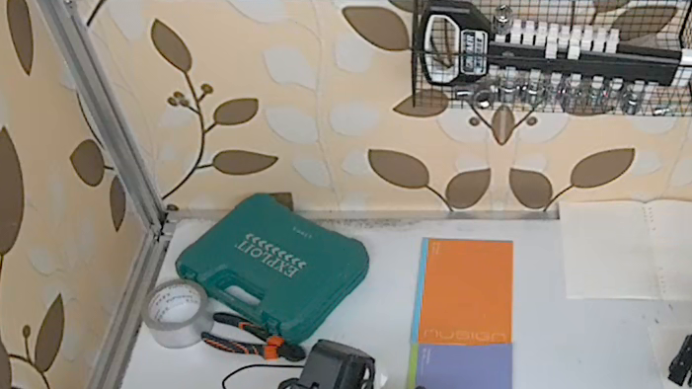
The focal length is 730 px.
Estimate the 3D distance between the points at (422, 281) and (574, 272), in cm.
24.1
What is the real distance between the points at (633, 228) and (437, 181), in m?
0.335
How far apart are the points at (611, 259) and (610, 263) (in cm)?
0.9
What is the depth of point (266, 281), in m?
1.094
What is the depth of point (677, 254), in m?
1.181
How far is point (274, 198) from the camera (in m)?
1.203
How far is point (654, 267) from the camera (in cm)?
115.5
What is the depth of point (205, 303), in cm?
108.3
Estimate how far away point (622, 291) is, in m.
1.128
